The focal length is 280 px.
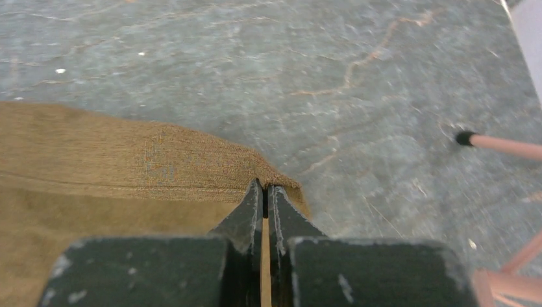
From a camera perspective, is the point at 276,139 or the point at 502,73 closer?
the point at 276,139

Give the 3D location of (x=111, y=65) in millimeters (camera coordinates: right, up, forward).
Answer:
(-200, 111, 350)

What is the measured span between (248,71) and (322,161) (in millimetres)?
150

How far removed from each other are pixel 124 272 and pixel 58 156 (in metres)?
0.364

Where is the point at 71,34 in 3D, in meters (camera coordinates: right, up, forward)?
(-0.257, 0.153, 0.358)

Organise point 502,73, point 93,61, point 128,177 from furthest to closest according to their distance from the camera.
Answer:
point 502,73
point 93,61
point 128,177

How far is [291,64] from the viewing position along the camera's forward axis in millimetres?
372

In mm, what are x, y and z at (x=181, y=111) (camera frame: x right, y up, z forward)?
(-109, 51, 340)

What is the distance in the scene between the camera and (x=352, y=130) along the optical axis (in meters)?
0.352

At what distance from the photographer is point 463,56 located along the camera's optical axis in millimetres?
402

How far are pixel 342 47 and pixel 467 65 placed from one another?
0.597 feet

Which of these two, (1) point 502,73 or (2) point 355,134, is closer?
(2) point 355,134

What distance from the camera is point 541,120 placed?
382 mm

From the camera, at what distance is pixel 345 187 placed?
330 millimetres

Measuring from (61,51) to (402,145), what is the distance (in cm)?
44.5

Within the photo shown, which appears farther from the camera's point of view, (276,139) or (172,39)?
(172,39)

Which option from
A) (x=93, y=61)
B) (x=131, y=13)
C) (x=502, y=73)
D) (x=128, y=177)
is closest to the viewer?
(x=128, y=177)

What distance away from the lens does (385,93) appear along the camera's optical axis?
1.221ft

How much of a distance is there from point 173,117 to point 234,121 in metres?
0.072

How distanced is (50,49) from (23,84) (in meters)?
0.055

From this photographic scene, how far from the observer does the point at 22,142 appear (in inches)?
12.42

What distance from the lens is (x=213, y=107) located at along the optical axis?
1.132 ft

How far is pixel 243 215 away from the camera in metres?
0.095
